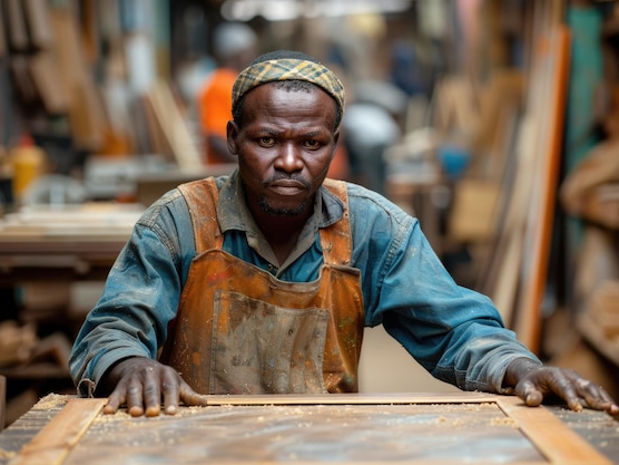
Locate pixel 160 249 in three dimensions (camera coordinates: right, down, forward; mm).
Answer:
(-400, 45, 2520)

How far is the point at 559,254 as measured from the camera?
5.82 m

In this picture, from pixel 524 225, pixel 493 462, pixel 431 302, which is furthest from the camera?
pixel 524 225

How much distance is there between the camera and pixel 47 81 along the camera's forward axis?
7720 millimetres

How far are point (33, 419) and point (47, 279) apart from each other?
208 cm

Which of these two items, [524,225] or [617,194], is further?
[524,225]

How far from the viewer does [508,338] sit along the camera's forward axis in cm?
246

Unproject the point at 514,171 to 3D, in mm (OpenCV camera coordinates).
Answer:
(1398, -417, 6351)

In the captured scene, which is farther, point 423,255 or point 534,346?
point 534,346

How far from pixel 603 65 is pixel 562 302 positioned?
4.87 feet

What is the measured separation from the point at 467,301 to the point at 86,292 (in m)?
4.00

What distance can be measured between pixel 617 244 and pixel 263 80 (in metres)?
3.05

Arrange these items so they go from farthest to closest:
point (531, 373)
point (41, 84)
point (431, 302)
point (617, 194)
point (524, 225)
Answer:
point (41, 84) > point (524, 225) > point (617, 194) > point (431, 302) > point (531, 373)

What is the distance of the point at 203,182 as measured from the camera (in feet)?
9.06

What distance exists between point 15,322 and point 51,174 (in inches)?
99.1

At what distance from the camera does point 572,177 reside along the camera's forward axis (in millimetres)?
5343

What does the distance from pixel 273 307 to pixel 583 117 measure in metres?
3.52

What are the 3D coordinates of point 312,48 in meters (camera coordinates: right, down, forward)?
(0.03, -2.19, 11.13)

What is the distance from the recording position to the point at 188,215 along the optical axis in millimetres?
2631

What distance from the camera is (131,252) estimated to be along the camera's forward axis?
2.51 meters

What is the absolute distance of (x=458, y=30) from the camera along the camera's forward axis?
14.1 meters

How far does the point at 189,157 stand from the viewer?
31.8ft

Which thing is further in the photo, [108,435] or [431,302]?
[431,302]
